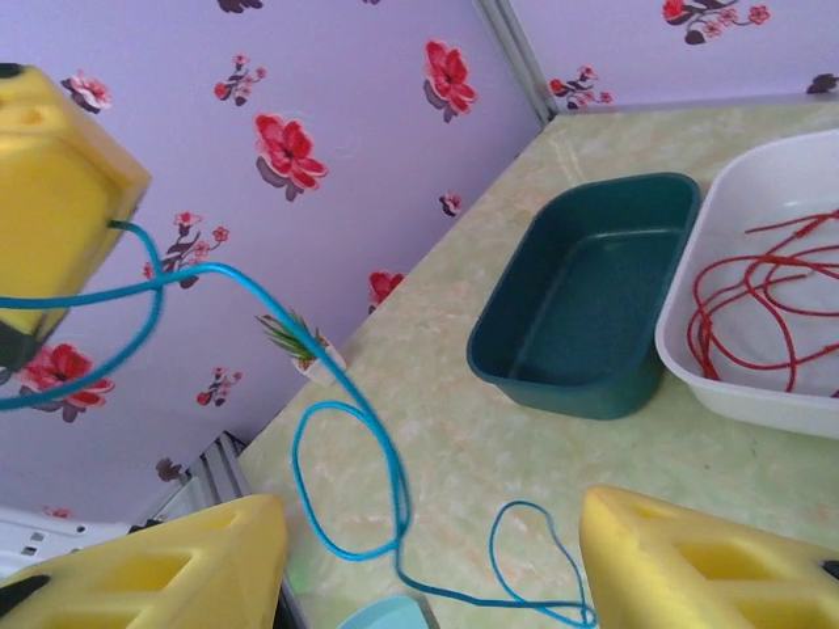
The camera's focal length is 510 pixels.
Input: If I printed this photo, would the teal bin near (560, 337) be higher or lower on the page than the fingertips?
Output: The teal bin near (560, 337) is higher in the photo.
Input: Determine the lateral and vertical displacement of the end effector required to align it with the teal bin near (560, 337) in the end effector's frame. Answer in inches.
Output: The gripper should go 5.2 in right and 6.1 in down.
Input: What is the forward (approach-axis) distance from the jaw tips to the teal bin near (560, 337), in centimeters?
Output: 37.2 cm along the approach axis.
